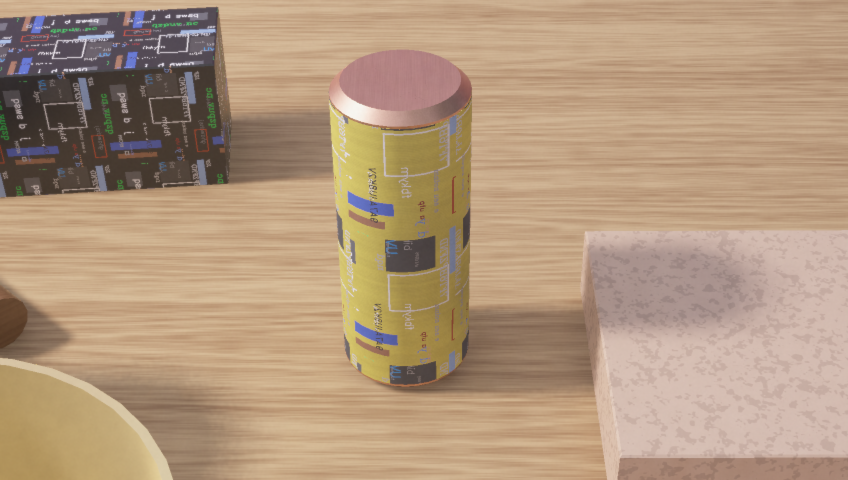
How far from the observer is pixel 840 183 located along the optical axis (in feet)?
2.145

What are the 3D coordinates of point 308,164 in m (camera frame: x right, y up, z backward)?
(-0.060, 0.039, -0.673)

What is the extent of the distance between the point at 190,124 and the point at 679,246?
24.5 cm

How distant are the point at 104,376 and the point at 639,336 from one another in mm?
224

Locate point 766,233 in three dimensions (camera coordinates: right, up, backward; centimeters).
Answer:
(15.0, 0.3, -56.4)

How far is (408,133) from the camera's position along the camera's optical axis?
0.459m

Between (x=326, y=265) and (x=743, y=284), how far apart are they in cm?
19.1

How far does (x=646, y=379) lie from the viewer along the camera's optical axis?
1.613 ft

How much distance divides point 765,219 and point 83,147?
33.6 cm

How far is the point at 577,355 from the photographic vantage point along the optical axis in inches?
21.78

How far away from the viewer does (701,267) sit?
0.546 metres

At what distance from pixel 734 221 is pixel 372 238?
0.220 metres

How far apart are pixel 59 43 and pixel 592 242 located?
28.0 cm

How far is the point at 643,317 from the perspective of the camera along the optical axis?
0.520m

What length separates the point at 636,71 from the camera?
29.38 inches

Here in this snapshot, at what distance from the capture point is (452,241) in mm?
498

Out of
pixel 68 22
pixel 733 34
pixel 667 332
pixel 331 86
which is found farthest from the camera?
pixel 733 34

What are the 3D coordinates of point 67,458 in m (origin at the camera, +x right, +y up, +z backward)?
(-0.118, -0.073, -0.429)

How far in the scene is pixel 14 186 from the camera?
0.647 metres

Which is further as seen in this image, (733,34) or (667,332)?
(733,34)

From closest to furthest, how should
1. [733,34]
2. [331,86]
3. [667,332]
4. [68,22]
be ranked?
[331,86] → [667,332] → [68,22] → [733,34]
